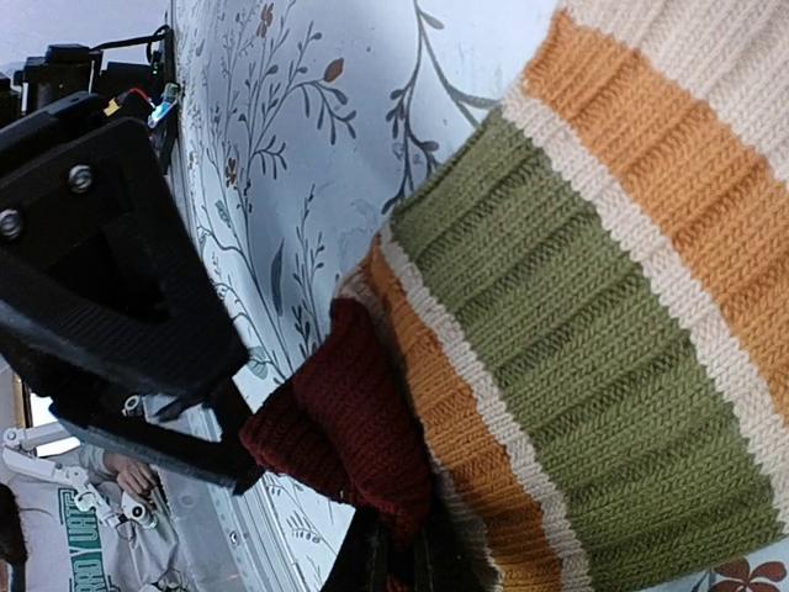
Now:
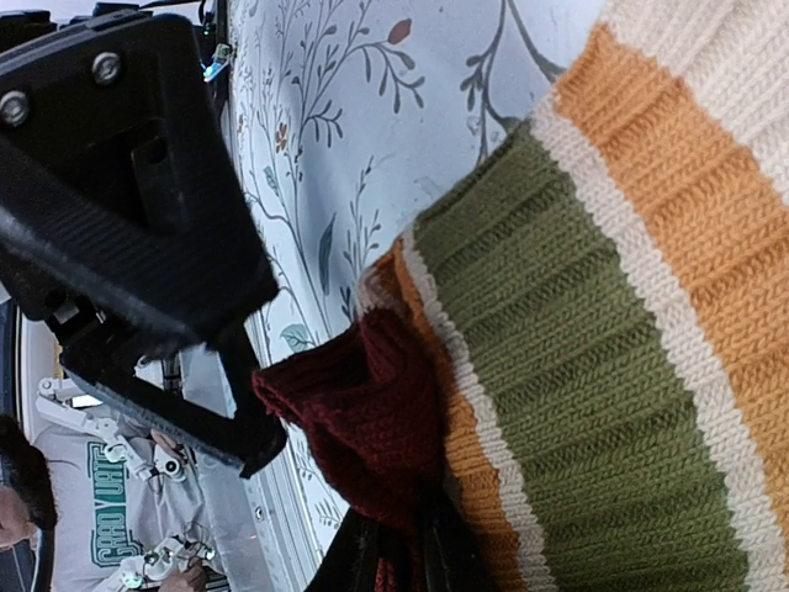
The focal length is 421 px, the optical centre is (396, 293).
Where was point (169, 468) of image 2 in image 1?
[136, 513]
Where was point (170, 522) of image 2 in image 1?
[146, 565]
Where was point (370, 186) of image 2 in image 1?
[313, 212]
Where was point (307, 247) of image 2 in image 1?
[260, 273]
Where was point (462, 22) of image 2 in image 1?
[386, 60]
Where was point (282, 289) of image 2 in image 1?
[240, 316]
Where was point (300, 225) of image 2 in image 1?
[252, 253]
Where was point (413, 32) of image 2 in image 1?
[345, 70]
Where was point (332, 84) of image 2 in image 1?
[275, 120]
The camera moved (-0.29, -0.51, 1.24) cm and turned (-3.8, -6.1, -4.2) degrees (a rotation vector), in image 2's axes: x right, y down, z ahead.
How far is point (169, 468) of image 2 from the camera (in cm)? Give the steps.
Same point in image 1: (136, 513)
Lens distortion: too large to triangulate
Estimated depth ~ 80.7 cm
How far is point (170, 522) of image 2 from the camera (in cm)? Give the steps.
Same point in image 1: (146, 565)
Lens distortion: too large to triangulate
Estimated depth ~ 74.7 cm
